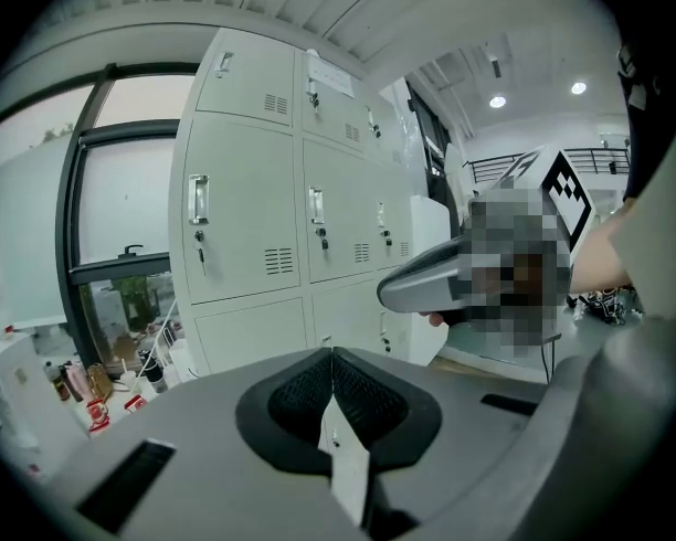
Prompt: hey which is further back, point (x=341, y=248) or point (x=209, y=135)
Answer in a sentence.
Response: In this photo, of point (x=341, y=248) and point (x=209, y=135), the more distant one is point (x=341, y=248).

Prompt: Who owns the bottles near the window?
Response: The photo can't show that.

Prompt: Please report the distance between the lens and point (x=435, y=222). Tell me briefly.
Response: The scene depth at point (x=435, y=222) is 878 millimeters.

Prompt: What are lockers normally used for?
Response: They are used to store and secure personal belongings.

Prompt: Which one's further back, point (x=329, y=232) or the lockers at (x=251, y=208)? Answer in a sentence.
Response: In this photo, of point (x=329, y=232) and the lockers at (x=251, y=208), the more distant one is point (x=329, y=232).

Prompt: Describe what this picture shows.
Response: A wide-angle view over a gripper with black jaws shows a bank of pale metal lockers beside a window, with a person's arm and a second gray device partly pixelated on the right.

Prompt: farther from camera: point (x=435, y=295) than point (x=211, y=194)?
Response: no

